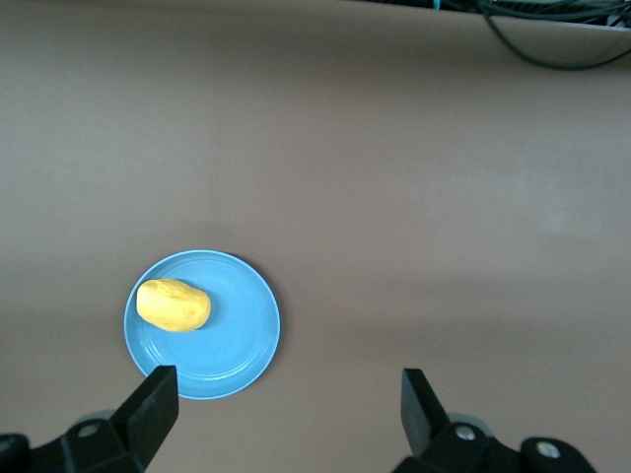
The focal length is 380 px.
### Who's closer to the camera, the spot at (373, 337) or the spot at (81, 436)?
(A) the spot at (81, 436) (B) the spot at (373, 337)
A

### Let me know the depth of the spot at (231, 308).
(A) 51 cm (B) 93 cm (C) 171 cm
A

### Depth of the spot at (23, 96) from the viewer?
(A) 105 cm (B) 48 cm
B

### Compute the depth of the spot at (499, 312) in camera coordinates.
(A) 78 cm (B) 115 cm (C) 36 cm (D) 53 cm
D

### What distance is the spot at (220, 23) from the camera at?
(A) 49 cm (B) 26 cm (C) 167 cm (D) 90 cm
A

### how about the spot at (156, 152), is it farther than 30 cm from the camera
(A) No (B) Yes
B

